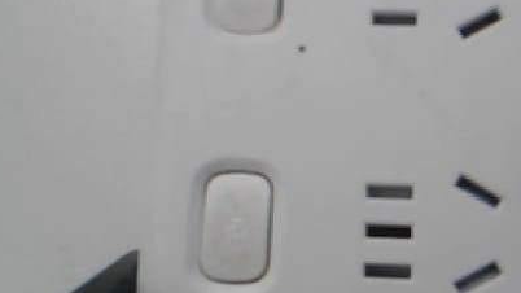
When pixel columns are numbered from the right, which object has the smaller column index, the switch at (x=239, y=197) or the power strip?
The power strip.
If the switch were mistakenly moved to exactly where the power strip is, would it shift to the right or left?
Right.
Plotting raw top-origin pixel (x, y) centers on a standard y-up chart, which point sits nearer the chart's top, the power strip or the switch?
The power strip.
